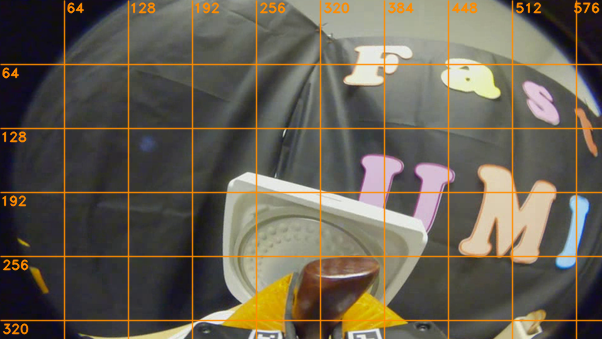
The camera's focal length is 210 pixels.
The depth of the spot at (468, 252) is 39.3 centimeters.
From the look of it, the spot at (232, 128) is 71.3 centimeters from the camera.
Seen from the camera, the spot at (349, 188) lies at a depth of 68.6 centimeters.
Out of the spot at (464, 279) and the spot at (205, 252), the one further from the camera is the spot at (205, 252).
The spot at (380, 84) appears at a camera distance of 70.2 centimeters.
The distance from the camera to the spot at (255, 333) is 5.5 centimeters.
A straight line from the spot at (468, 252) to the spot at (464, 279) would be 10.0 centimeters long.
